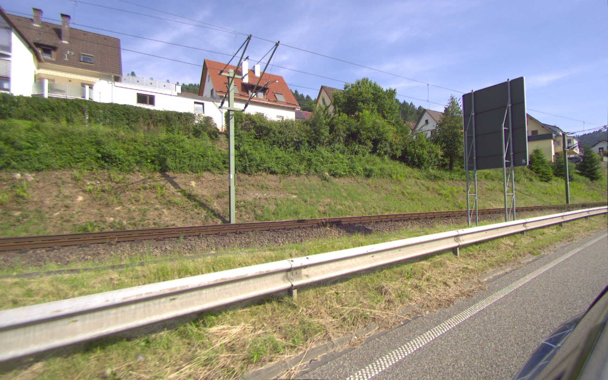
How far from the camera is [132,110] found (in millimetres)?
20719

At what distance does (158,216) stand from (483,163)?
13999 millimetres

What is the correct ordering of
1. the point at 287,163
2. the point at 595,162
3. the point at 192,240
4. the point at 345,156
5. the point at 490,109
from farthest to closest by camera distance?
1. the point at 595,162
2. the point at 345,156
3. the point at 287,163
4. the point at 490,109
5. the point at 192,240

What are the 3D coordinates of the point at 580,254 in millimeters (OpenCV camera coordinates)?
(6414, 1498, 7194)

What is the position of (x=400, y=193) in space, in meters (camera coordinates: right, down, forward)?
(8.20, 0.54, 25.56)

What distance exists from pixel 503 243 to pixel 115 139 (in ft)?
66.0

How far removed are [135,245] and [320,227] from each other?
637 centimetres

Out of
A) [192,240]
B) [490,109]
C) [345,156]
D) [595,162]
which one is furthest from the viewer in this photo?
[595,162]

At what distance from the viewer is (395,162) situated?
3002 cm

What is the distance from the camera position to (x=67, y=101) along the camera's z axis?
1923cm

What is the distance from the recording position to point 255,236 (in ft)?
34.4

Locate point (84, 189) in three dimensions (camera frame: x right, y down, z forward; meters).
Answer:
(-10.59, 0.15, 15.46)

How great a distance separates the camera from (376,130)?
1133 inches

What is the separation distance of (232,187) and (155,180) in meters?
5.03

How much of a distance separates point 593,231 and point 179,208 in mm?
17206

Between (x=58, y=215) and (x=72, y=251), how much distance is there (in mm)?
7243

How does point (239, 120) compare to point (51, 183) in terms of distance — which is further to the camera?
point (239, 120)

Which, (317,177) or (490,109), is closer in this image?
(490,109)

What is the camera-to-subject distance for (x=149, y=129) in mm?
19887

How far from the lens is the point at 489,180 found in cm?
3504

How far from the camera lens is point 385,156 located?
2956cm

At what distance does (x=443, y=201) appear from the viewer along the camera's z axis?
86.9 ft

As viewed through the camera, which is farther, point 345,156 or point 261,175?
point 345,156
